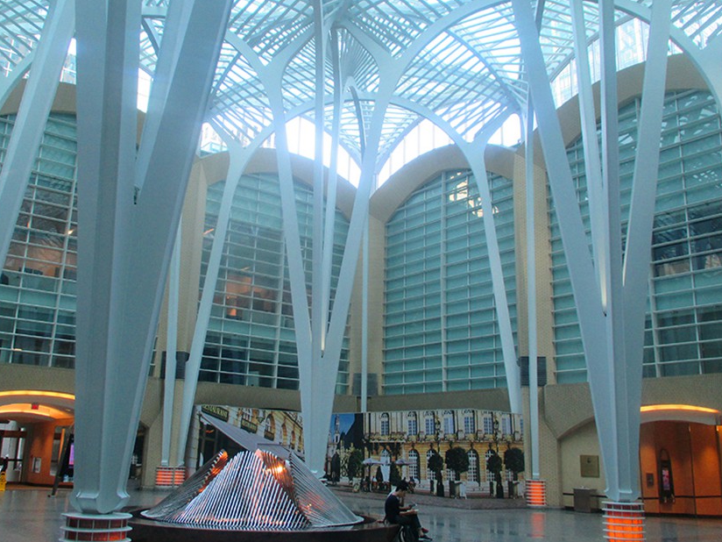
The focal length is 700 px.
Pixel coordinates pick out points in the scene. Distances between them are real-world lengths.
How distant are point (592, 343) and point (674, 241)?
20662 millimetres

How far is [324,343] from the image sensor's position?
22746mm

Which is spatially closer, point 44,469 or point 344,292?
point 344,292

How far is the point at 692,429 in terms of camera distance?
29.3 m

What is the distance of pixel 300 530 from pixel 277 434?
25697 millimetres

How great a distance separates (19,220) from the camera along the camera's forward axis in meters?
36.5

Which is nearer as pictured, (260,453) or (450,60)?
(260,453)

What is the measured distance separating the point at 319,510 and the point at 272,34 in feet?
85.3

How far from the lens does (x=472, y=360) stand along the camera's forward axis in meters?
41.6

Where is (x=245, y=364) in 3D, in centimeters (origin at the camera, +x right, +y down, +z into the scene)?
(-706, 571, 4261)

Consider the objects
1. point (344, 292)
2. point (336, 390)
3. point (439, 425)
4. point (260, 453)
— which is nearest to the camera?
point (260, 453)

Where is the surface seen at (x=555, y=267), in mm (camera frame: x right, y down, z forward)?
(10028, -209, 36273)

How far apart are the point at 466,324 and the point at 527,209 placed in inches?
353

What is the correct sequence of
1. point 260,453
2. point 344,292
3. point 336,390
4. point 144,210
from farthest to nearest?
1. point 336,390
2. point 344,292
3. point 260,453
4. point 144,210

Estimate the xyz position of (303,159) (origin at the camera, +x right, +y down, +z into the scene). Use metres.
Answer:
(-3.67, -7.13, 44.33)

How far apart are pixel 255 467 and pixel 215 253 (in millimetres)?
21102

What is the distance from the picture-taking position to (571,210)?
47.4 feet

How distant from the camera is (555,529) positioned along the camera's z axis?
62.9 ft

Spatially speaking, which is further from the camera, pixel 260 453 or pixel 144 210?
pixel 260 453

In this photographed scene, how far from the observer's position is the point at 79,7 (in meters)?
7.88

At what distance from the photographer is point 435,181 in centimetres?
4562

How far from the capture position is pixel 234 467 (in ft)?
46.0

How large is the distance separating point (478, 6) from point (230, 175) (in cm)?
1459
